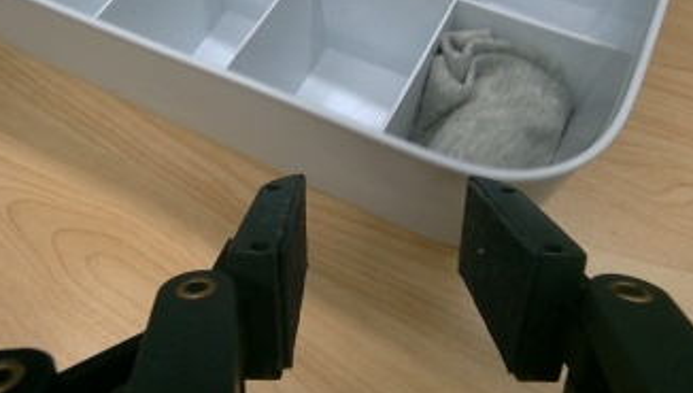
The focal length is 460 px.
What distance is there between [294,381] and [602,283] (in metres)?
0.131

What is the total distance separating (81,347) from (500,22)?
0.205 metres

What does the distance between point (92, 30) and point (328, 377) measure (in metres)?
0.146

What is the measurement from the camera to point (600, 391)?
0.222 feet

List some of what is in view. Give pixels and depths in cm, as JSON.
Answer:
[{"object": "balled grey sock", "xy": [494, 103], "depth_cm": 17.4}]

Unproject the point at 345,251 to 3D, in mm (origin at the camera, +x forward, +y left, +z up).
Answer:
(192, 0, -23)

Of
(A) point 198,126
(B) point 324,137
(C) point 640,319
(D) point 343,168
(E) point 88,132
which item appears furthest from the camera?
(E) point 88,132

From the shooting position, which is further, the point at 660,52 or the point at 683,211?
the point at 660,52

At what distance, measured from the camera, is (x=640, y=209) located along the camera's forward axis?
19.1 cm

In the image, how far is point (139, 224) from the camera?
0.204m

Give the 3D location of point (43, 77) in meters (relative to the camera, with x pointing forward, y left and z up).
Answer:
(0.241, 0.159, 0.063)

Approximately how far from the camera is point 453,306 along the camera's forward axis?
0.590ft

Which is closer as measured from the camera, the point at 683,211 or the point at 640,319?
the point at 640,319

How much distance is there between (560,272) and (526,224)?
1.2 centimetres

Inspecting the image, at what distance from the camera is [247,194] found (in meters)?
0.205

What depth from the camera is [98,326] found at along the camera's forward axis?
0.187 meters

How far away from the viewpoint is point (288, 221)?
85 mm

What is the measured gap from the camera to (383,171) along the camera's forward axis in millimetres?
141
